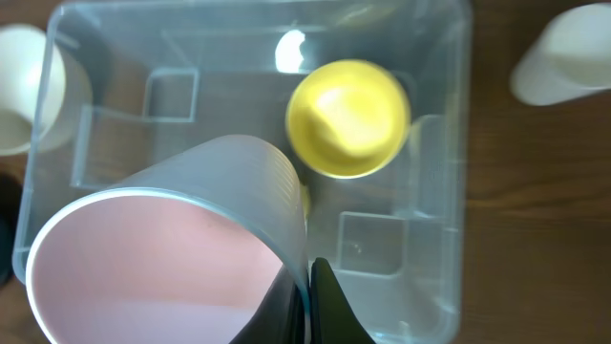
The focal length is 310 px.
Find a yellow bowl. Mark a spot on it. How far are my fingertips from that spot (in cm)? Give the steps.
Where the fingertips would meet: at (302, 284), depth ≈ 9.5 cm
Yellow bowl: at (348, 104), depth ≈ 34.4 cm
Ahead = object depth - fingertip depth = 34.4 - 9.5 = 24.9 cm
Right of the fingertips ≈ 5.1 cm
Down from the fingertips ≈ -10.8 cm
Distance = sqrt(ahead^2 + right^2 + down^2) = sqrt(24.9^2 + 5.1^2 + (-10.8)^2) = 27.6 cm
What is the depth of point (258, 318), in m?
0.065
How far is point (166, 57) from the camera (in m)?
0.384
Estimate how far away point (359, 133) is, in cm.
34.7
